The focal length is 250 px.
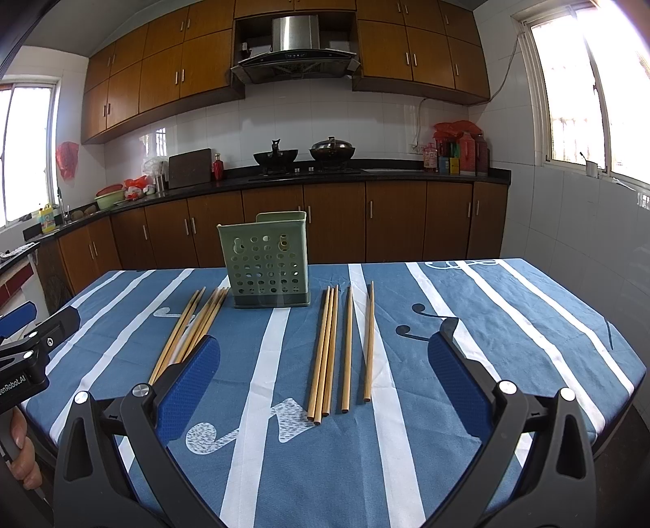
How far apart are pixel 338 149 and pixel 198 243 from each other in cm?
112.7

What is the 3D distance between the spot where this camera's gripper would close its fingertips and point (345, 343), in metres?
0.20

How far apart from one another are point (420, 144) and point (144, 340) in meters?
2.27

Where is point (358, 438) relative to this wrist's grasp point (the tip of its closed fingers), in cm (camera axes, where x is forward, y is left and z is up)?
(6.0, -3.0, -12.4)

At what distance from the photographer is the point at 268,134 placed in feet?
5.96

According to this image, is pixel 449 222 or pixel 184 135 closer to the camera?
pixel 449 222

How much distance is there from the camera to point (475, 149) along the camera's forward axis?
1.56 meters

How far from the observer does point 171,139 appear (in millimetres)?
1740

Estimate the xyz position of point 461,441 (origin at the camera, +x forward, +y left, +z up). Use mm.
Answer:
(166, -129, -167)

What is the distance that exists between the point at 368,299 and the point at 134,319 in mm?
434

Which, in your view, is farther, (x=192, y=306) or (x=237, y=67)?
(x=237, y=67)

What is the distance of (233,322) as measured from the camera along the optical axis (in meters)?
0.37

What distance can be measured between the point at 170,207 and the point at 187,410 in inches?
67.96

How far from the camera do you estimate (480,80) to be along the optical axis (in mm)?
1338

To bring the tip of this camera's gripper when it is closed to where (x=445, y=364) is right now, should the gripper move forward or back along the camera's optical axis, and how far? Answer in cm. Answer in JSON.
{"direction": "back", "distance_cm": 3.8}

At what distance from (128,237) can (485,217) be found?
2697 mm

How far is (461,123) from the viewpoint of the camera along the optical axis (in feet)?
5.51

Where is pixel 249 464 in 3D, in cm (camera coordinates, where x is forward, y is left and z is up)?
(16.1, 6.7, -17.6)

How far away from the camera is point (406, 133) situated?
1.87 metres

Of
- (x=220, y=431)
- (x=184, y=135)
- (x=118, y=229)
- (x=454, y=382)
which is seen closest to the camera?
(x=454, y=382)

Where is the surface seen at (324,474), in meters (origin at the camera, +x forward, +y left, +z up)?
(0.156, 0.000, -0.177)

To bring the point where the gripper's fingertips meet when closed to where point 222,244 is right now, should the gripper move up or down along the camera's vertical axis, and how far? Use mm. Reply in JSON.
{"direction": "up", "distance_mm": 66}

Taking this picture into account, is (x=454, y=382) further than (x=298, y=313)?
No

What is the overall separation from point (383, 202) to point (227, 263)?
1320mm

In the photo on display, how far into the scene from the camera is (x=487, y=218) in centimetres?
158.1

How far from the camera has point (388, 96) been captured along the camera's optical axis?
1739 millimetres

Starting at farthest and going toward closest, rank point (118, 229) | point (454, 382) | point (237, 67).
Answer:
point (118, 229) → point (237, 67) → point (454, 382)
